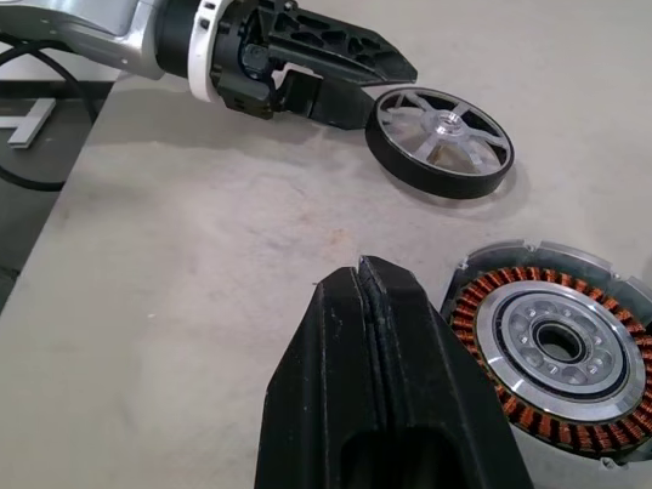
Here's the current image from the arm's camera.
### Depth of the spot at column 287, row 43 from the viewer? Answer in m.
0.224 m

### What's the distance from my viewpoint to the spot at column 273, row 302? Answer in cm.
21.0 cm

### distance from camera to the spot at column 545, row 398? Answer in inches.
6.1 in

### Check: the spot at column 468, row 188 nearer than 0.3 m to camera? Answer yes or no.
yes

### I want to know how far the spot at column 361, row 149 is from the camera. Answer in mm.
292 mm

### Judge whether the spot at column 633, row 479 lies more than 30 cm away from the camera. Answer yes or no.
no

